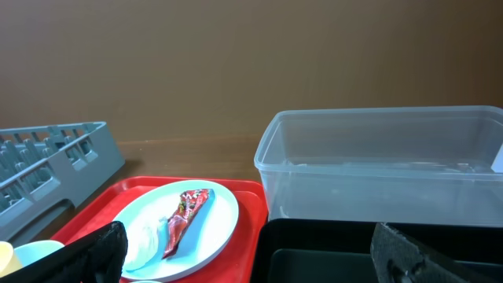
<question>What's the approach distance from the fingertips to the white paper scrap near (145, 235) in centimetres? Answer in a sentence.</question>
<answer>The remaining forward travel before the fingers are even with the white paper scrap near (145, 235) is 17.9 centimeters.</answer>
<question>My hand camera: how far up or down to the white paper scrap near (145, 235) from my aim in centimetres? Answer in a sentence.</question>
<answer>In the eye-in-hand camera, the up/down gap between the gripper's aim and the white paper scrap near (145, 235) is 18.1 centimeters down.</answer>
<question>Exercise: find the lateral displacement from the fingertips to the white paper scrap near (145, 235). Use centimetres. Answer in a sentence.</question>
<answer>Measured left/right from the fingertips, the white paper scrap near (145, 235) sits 13.7 centimeters to the left.</answer>
